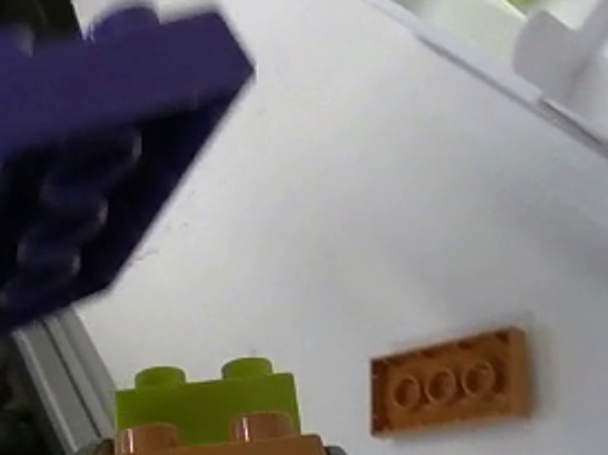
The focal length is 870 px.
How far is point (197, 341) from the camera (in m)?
0.45
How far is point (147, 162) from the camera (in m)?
0.10
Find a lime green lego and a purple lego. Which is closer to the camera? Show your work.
Lime green lego: pixel (202, 407), depth ~ 14.5 cm
Purple lego: pixel (69, 138), depth ~ 8.5 cm
Compare the depths: 8.5 < 14.5
Closer: purple lego
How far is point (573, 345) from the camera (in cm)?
29.1
